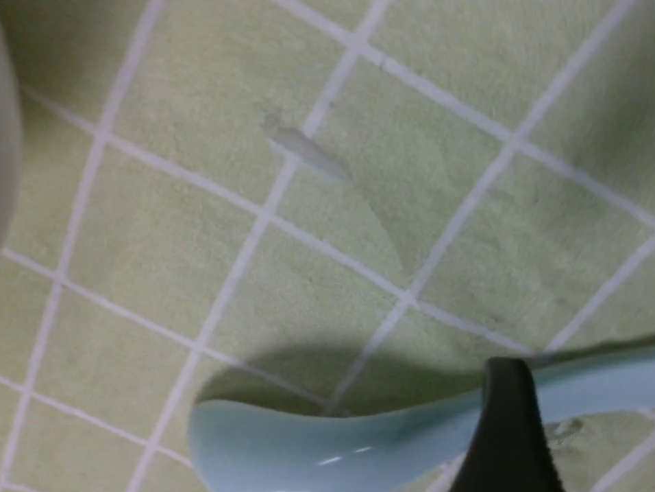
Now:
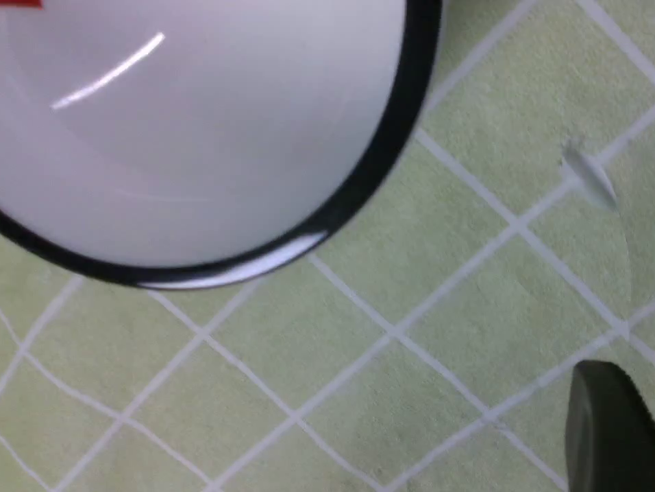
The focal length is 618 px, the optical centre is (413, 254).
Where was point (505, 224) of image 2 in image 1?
[254, 216]
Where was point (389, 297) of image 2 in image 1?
[170, 313]
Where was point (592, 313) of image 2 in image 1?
[372, 287]
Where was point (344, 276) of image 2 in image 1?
[119, 302]
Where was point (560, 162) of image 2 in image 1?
[269, 142]
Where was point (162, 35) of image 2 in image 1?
out of view
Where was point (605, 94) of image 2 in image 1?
[286, 57]
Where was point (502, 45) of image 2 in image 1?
[159, 29]
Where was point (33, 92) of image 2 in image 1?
out of view
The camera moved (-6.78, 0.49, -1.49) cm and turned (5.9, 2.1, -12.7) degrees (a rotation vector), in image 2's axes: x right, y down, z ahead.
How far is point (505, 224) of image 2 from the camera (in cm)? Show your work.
Match in image 1: (254, 216)
Lens distortion: small
With the camera's turn undone = (254, 216) rotated by (-5.9, -2.1, 12.7) degrees = (236, 242)
Parallax in x = 236 - 505 = -269 px
Pixels from centre = 236 - 413 = -177 px
Depth = (focal length * move right - pixels from centre * move ahead) / parallax = (618 * (-6.78) - (-177) * (-1.49)) / (-269) = (-4190.04 - 263.73) / (-269) = -4453.77 / (-269) = 16.6 cm
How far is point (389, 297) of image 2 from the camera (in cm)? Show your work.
Match in image 1: (170, 313)
Lens distortion: small
With the camera's turn undone = (170, 313) rotated by (-5.9, -2.1, 12.7) degrees = (126, 320)
Parallax in x = 126 - 389 = -263 px
Pixels from centre = 126 - 413 = -287 px
Depth = (focal length * move right - pixels from centre * move ahead) / parallax = (618 * (-6.78) - (-287) * (-1.49)) / (-263) = (-4190.04 - 427.63) / (-263) = -4617.67 / (-263) = 17.6 cm
